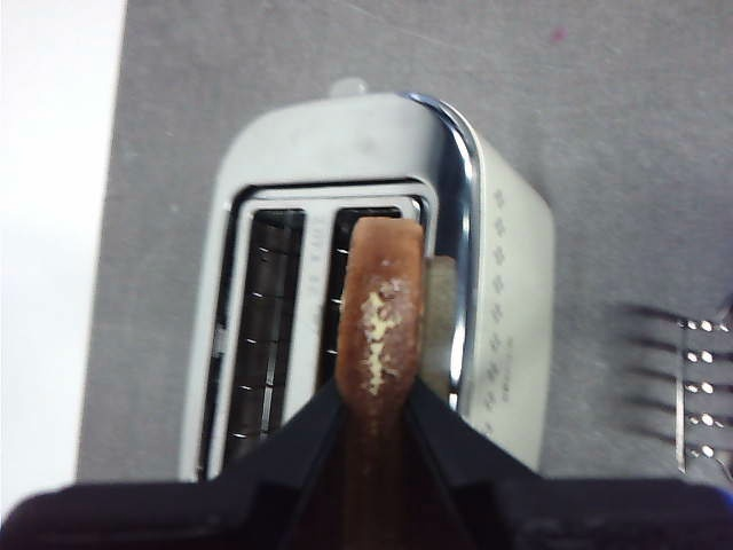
3D dist point (410, 336) to point (505, 132): 33 cm
point (707, 48) behind point (280, 193) (depth): 6 cm
crust (x, y): (378, 322)
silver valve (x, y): no silver valve in this image
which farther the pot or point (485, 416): no pot in this image
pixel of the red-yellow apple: red-yellow apple not found
